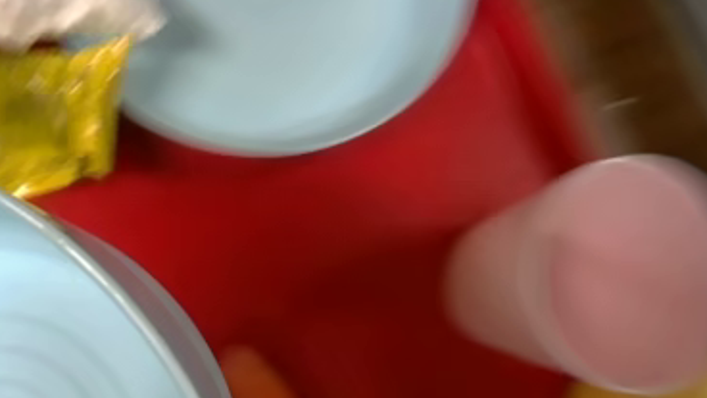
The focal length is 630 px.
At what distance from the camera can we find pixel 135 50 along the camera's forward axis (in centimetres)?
25.6

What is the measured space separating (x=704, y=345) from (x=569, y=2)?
0.18 m

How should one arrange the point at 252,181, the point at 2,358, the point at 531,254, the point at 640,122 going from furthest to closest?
the point at 640,122
the point at 252,181
the point at 531,254
the point at 2,358

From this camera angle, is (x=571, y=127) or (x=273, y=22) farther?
(x=571, y=127)

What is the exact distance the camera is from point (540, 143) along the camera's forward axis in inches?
12.05

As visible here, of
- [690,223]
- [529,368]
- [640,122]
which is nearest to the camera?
[690,223]

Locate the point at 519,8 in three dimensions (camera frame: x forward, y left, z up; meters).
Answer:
(0.312, -0.074, 0.087)

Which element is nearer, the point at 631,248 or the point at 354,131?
the point at 631,248

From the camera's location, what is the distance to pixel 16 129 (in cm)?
20.9

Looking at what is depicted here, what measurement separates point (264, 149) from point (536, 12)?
0.15 meters

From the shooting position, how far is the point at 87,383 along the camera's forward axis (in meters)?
0.11

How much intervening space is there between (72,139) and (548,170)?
0.689 ft

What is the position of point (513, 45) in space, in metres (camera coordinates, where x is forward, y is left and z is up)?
(0.307, -0.071, 0.069)

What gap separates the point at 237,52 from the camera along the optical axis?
10.63 inches

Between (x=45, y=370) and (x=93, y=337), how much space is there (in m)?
0.01

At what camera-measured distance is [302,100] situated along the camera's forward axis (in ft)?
0.90

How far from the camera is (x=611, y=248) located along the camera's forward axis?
0.700ft

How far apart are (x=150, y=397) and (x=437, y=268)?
188mm

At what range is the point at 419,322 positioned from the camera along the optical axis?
0.913 ft

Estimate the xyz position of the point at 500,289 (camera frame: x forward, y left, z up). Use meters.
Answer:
(0.225, -0.050, -0.032)

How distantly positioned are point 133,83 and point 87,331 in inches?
6.41

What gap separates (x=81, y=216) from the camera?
244mm

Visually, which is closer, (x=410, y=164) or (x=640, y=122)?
(x=410, y=164)
